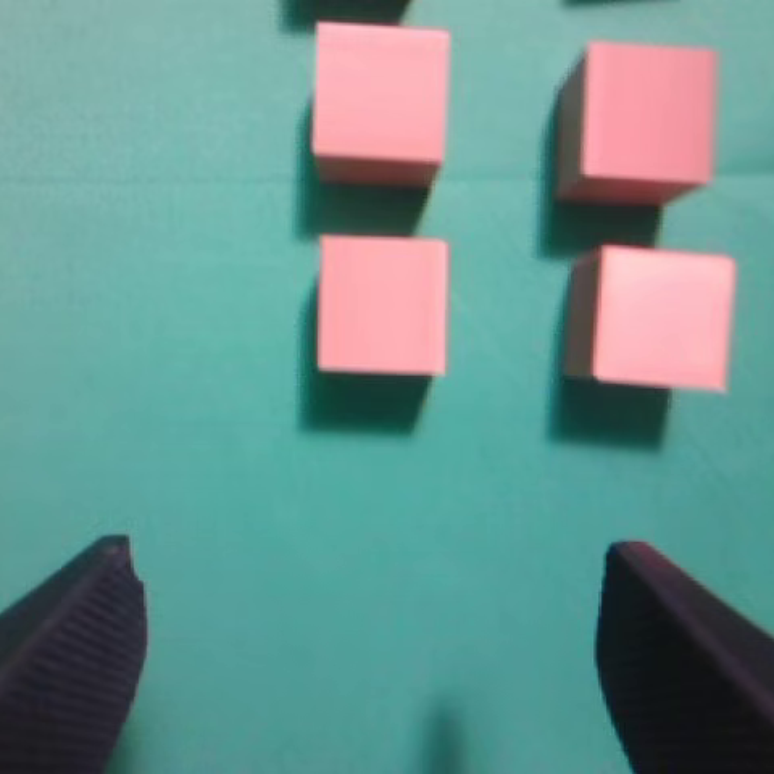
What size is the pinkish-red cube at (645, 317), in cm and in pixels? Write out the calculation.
Physical span ≈ 3.8 cm
Edges: (569, 311), (731, 324)
Apparent span = √((731 − 569)² + (324 − 311)²) = 163 px
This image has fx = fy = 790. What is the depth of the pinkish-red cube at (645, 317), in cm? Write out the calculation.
Distance = focal length × physical span / apparent span = 790 × 3.8 / 163 = 18.4 cm
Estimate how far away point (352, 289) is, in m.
0.180
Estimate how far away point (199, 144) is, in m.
0.211
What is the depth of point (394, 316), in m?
0.180
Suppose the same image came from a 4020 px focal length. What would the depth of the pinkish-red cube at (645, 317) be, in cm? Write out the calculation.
Distance = focal length × physical span / apparent span = 4020 × 3.8 / 163 = 93.7 cm
